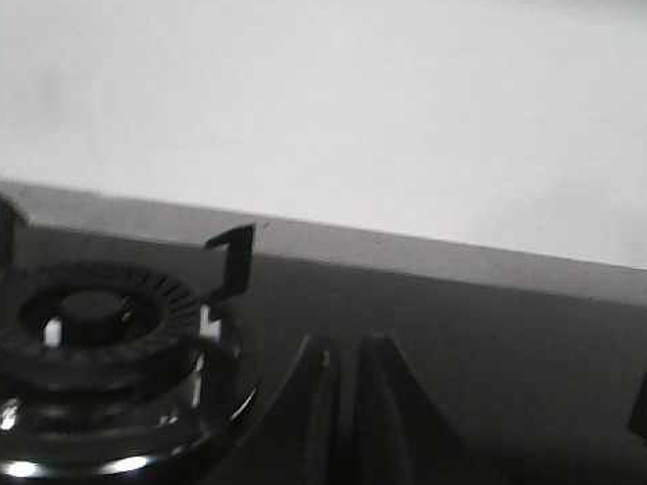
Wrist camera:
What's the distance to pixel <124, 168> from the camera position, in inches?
Roughly 23.4 in.
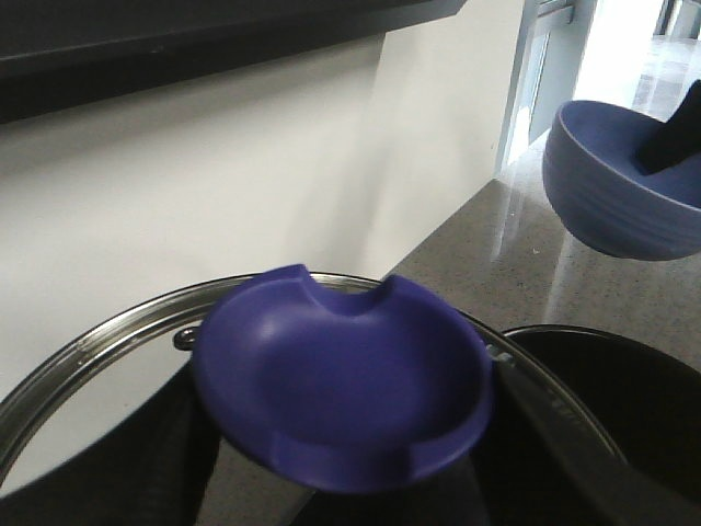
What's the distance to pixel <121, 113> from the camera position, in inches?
Roughly 11.3 in.
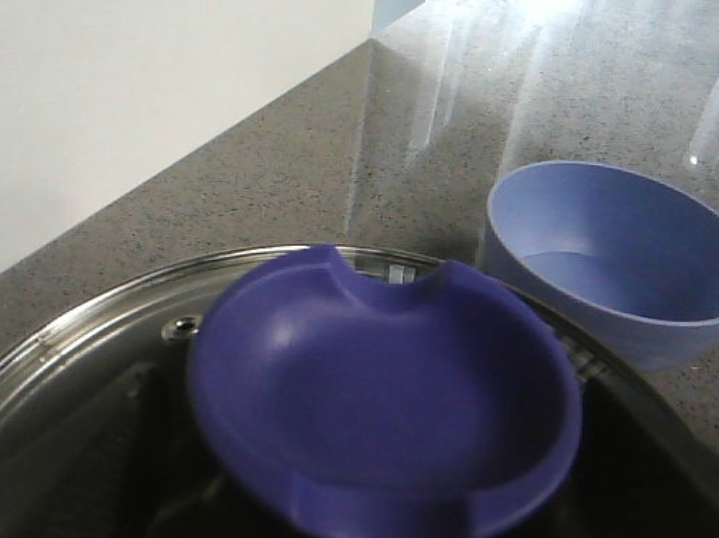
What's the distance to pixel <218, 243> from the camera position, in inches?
Roughly 17.2 in.
